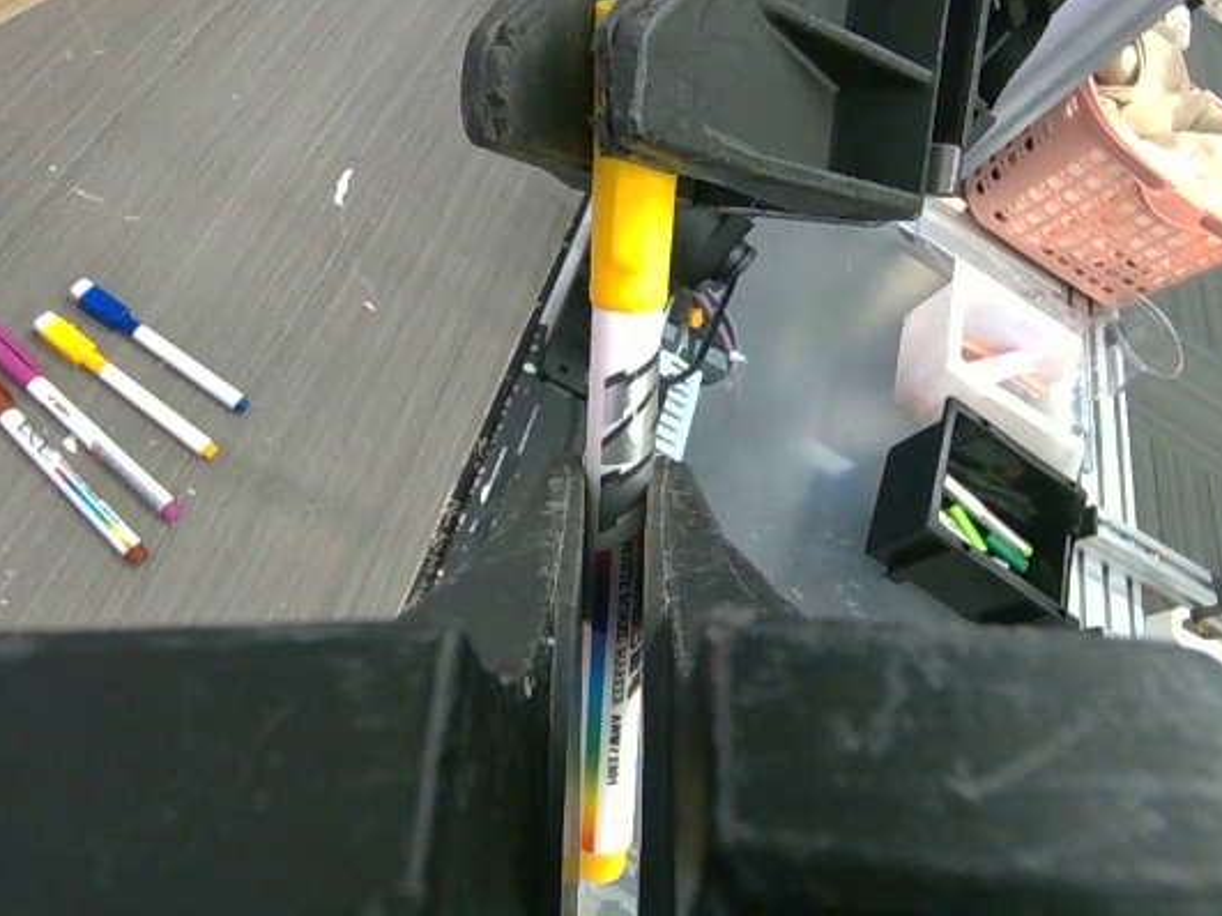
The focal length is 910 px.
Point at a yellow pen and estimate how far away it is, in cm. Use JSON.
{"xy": [74, 346], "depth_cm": 47.0}
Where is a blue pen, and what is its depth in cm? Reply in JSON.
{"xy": [95, 300], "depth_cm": 48.5}
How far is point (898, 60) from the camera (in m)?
0.154
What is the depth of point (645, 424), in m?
0.127
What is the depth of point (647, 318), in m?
0.119
